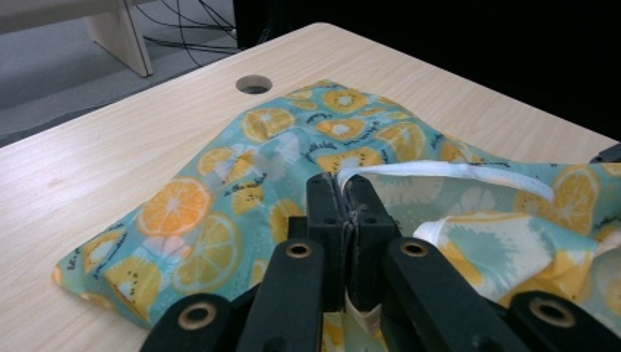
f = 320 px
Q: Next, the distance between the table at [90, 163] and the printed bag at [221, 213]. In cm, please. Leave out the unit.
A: 20.2
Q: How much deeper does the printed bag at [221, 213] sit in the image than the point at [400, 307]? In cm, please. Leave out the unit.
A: 13.8
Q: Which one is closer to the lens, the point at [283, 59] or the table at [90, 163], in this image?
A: table at [90, 163]
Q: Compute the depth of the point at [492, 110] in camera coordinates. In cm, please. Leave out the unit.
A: 44.2
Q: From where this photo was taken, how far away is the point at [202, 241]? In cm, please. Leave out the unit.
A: 19.8
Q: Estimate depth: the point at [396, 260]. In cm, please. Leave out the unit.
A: 6.9
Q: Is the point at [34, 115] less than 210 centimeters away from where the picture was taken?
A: yes
